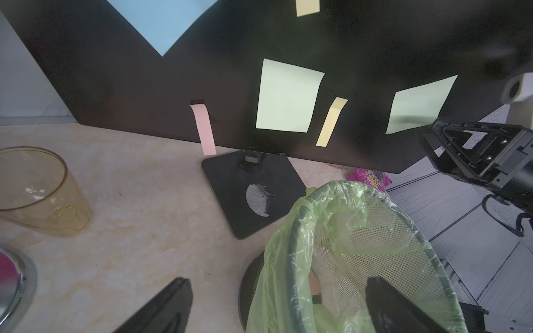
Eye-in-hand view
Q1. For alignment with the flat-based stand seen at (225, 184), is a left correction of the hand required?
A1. yep

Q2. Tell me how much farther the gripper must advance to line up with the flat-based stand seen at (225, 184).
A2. 0.323 m

